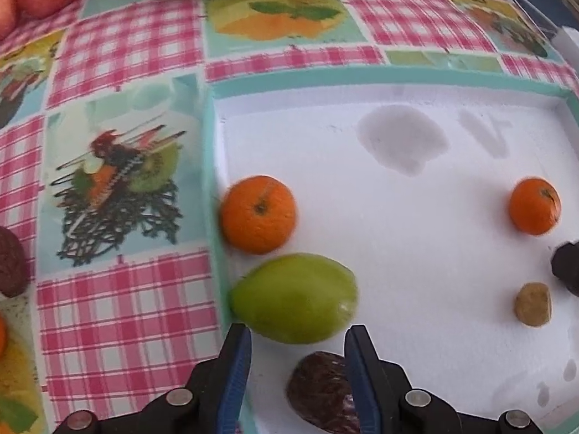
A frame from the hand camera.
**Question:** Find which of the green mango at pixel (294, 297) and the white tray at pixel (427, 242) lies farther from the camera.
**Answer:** white tray

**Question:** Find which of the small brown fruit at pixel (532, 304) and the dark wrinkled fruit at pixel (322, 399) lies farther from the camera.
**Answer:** small brown fruit

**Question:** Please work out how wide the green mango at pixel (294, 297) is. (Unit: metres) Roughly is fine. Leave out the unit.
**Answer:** 0.04

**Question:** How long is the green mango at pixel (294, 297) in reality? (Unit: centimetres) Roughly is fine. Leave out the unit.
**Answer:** 5

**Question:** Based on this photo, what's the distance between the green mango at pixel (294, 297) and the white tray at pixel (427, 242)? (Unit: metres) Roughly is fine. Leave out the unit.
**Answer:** 0.09

